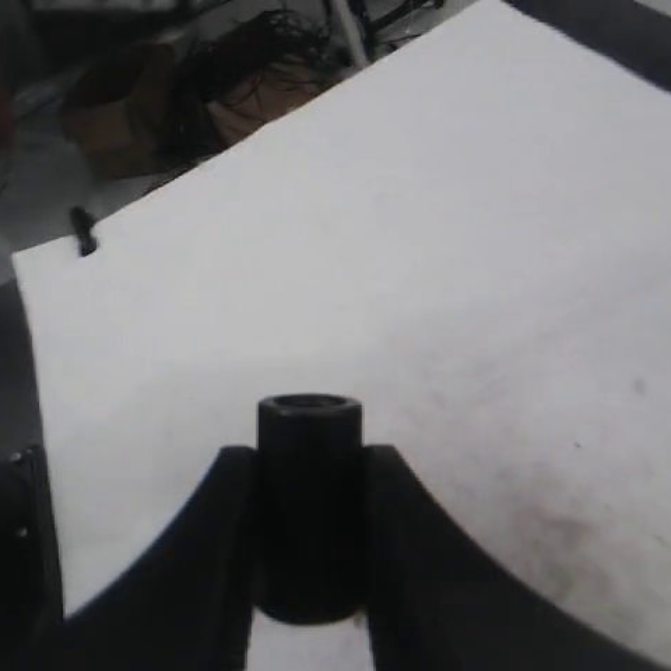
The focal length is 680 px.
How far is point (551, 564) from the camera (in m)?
0.38
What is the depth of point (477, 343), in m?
0.48
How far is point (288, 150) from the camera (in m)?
0.71
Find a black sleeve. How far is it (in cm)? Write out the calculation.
Pixel: (309, 432)
Opposite edges: (311, 394), (311, 624)
Size in pixels = 624 - 394 = 230 px
True size ≈ 3.5 cm
Distance from the camera = focal length × true size / size in pixels = 680 × 3.5 / 230 = 10.3 cm
